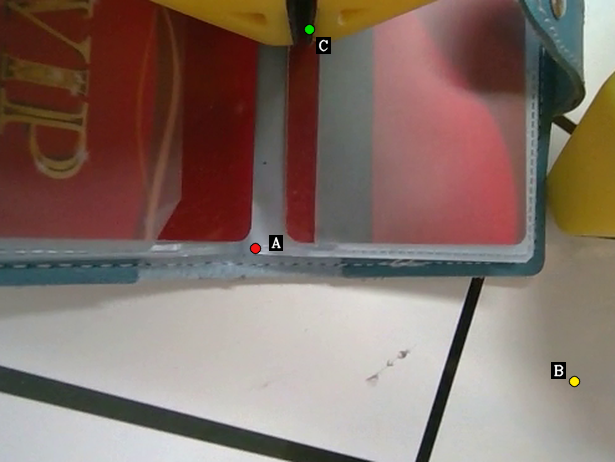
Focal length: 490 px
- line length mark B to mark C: 0.117 m
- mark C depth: 0.085 m
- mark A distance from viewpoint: 0.088 m
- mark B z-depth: 0.136 m
